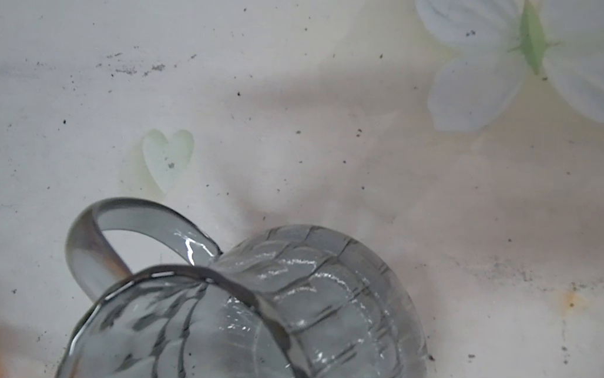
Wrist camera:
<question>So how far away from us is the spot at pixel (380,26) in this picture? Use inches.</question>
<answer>7.7</answer>
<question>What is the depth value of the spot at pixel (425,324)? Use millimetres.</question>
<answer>163</answer>
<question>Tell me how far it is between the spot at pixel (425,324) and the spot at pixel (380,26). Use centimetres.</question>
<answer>13.3</answer>
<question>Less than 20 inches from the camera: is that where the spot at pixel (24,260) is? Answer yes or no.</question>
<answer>yes</answer>
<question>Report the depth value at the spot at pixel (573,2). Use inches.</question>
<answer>6.4</answer>
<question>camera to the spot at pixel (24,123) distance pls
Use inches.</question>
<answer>11.0</answer>
